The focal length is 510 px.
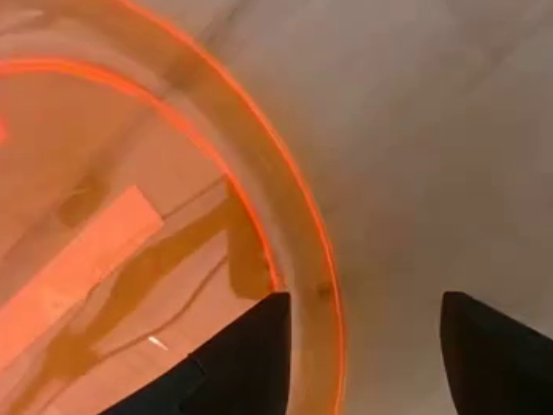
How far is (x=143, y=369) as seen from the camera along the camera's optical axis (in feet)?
0.447

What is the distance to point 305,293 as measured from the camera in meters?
0.119

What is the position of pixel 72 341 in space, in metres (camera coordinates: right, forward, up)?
(-0.055, 0.141, -0.036)

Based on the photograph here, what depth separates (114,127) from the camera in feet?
0.412

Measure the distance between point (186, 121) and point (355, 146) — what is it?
0.039 m

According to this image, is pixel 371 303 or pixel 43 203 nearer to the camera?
pixel 371 303

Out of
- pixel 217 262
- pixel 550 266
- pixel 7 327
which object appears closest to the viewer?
pixel 550 266

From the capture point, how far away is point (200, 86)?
117 millimetres

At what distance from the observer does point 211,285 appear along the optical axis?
126 millimetres

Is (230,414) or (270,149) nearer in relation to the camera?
(230,414)

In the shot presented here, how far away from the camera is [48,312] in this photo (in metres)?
0.141

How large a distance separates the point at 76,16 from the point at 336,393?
0.107 meters

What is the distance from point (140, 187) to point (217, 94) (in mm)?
30

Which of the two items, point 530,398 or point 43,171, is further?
point 43,171

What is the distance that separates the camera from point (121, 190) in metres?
0.128

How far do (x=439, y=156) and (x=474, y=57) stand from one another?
2.0 cm

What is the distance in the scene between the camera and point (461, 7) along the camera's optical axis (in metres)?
0.099

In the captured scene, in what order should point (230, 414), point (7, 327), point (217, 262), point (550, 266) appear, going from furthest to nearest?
point (7, 327), point (217, 262), point (550, 266), point (230, 414)

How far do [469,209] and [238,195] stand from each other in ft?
0.169

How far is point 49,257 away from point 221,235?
0.049 m

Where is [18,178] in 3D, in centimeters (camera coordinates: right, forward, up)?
(-6.5, 13.6, 0.7)

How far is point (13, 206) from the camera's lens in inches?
5.43

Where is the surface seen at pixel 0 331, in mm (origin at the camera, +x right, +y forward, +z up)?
(-77, 147, -35)
